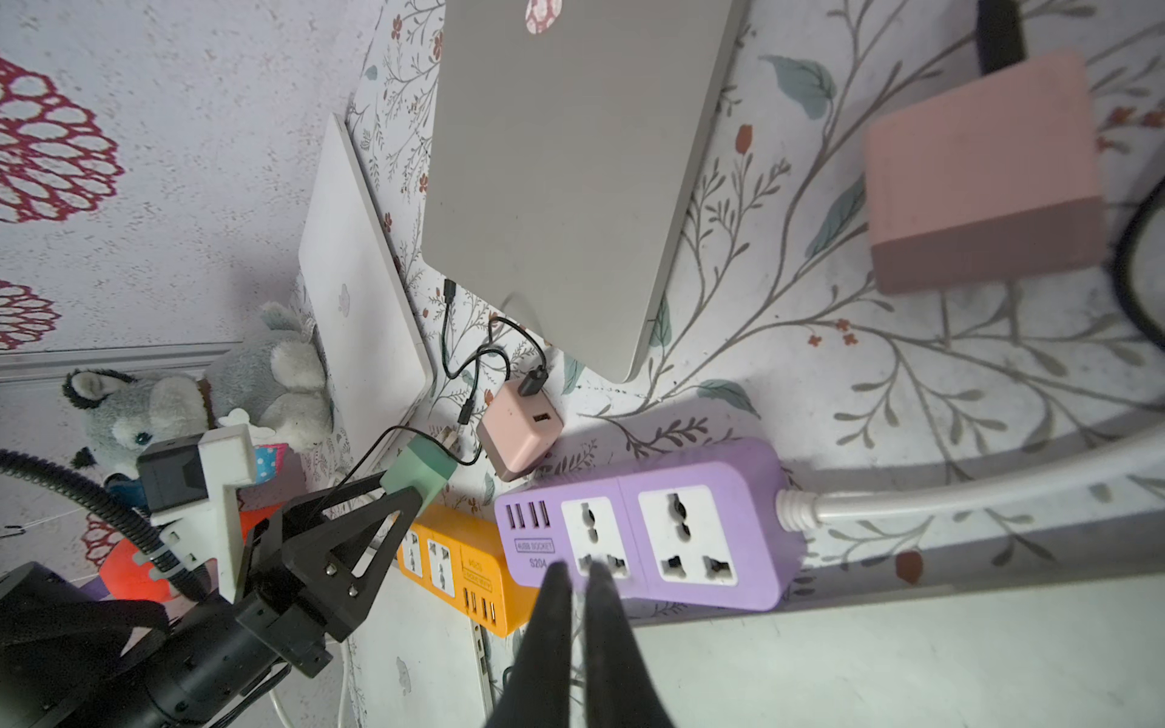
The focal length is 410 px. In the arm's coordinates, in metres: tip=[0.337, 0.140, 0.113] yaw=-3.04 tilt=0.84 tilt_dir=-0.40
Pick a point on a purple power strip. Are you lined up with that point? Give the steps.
Purple power strip: pixel (693, 468)
Spot straight below the gripper: (720, 495)
Error right in the picture ≈ -0.011 m
Error up in the picture ≈ 0.006 m
Picture right, in the arm's axes = (cos(yaw), sin(yaw)) = (cos(-3.04), sin(-3.04)) = (-0.995, -0.101)
Picture up, in the arm's axes = (-sin(yaw), cos(yaw)) = (0.101, -0.995)
Move = error right × picture right + error up × picture up = -0.011 × (-0.995, -0.101) + 0.006 × (0.101, -0.995) = (0.012, -0.005) m
New position = tip + move = (0.337, 0.140) + (0.012, -0.005) = (0.349, 0.135) m
Distance to move = √(0.012² + (-0.005)²) = 0.013 m
Lined up (within 0.02 m)? 0.013 < 0.02, so yes
